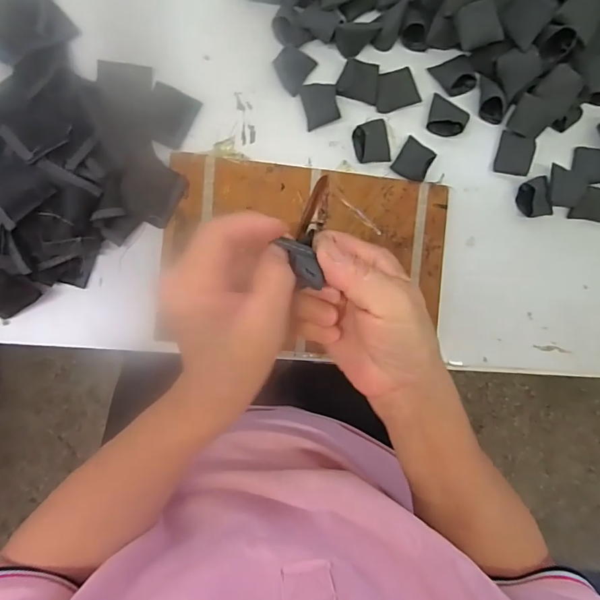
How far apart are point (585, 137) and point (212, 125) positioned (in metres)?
0.388

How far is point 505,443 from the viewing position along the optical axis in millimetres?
1224

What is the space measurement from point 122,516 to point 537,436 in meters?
1.258

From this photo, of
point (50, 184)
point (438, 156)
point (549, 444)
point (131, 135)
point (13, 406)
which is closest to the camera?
point (50, 184)

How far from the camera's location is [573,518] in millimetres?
1235

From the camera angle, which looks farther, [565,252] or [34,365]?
[34,365]

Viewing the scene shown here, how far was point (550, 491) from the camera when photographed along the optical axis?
1.232 m

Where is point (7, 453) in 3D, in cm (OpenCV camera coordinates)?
(-75.9, 39.8, 112.2)

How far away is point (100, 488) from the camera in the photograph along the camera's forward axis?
0.914 feet

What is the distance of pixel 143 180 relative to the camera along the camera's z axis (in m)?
0.394

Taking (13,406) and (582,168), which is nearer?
(582,168)

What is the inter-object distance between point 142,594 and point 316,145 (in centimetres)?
38.5

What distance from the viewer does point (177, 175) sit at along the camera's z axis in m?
0.404

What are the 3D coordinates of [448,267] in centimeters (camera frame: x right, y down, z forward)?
(15.0, -3.2, 43.7)

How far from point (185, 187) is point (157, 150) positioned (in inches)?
1.64

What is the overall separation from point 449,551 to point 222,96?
1.376 feet

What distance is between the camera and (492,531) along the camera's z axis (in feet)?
0.947

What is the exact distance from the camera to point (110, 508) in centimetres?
27.5

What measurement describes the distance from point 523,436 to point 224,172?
1.192 meters

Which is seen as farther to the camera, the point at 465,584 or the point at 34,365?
the point at 34,365

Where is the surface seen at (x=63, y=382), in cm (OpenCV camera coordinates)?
(-62.6, 21.9, 114.3)

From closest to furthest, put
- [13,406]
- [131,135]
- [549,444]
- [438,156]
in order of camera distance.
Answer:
[131,135], [438,156], [13,406], [549,444]

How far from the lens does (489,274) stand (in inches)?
17.69
